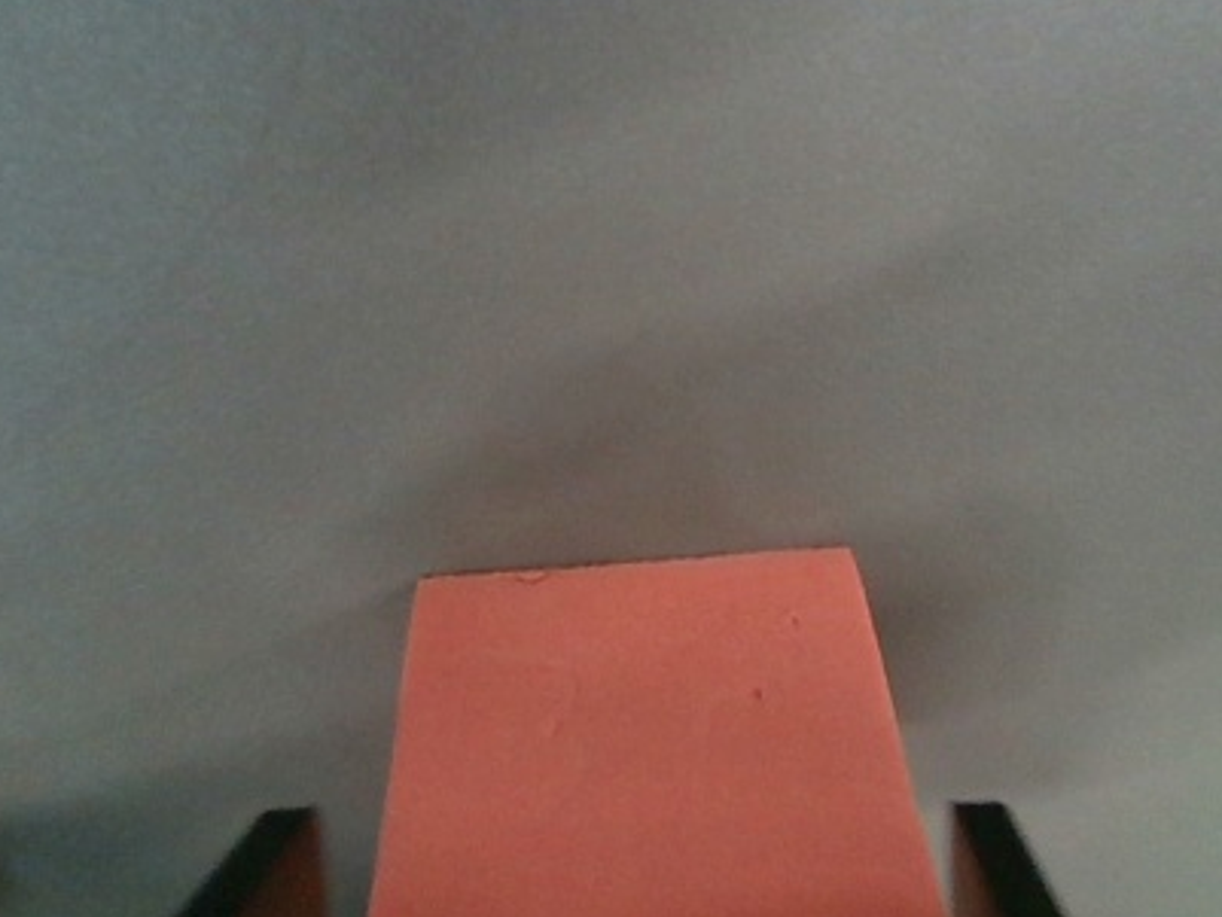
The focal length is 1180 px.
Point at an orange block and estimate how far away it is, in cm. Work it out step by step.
Location: (632, 805)
Edge pixels: (382, 837), (924, 837)
Span in the image = 924 - 382 = 542 px
Physical span ≈ 5.8 cm
Depth = focal length · physical span / span in the image = 1180 · 5.8 / 542 = 12.6 cm
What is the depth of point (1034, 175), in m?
0.131
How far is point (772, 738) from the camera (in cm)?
13.6
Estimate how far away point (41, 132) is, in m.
0.120
